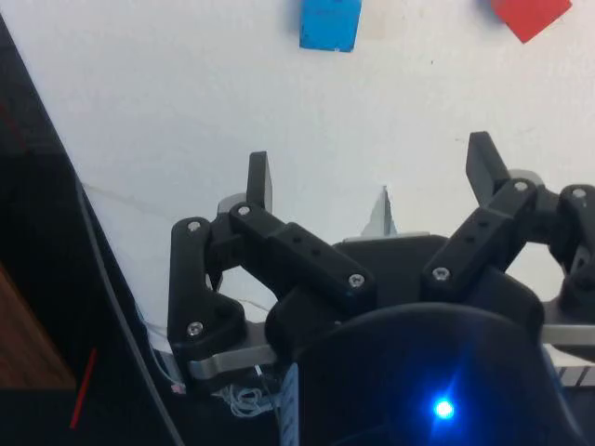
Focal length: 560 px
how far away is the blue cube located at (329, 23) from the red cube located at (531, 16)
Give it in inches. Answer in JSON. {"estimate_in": 6.8}
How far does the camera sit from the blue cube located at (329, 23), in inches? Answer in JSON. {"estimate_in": 19.6}
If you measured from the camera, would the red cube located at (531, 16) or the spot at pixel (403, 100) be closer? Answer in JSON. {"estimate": "red cube located at (531, 16)"}
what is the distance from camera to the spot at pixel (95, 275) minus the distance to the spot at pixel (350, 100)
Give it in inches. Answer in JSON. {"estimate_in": 27.4}
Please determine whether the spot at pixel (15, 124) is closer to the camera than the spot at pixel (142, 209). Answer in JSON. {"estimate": false}
